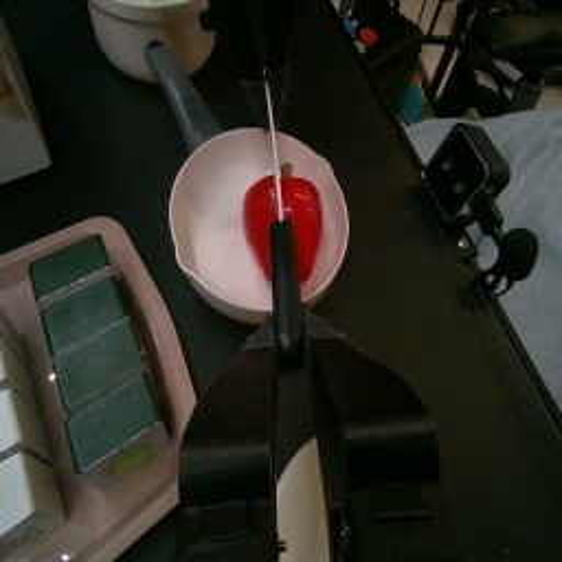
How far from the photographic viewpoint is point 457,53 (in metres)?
2.002

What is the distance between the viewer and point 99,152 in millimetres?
267

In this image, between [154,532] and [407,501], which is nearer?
[407,501]

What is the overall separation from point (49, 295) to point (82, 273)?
0.055 feet

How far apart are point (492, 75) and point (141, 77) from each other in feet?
7.669

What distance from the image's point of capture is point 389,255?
268 mm

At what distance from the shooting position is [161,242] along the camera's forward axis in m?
0.242

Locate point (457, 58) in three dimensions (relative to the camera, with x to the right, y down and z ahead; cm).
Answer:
(97.7, -94.1, 189.8)

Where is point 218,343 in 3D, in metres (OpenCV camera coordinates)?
(-0.041, 0.029, 0.219)

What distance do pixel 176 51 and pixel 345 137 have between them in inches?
6.23

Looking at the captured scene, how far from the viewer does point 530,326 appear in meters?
0.437

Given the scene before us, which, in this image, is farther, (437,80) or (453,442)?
(437,80)

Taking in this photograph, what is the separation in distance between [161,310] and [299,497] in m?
0.114

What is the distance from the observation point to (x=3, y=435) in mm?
142

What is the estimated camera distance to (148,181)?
26.2 cm

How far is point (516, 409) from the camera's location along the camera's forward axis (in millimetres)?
230

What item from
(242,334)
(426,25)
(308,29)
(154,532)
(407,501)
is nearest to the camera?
(407,501)

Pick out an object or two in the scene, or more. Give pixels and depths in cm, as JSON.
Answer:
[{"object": "pinkish tray", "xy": [45, 297], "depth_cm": 16.9}]
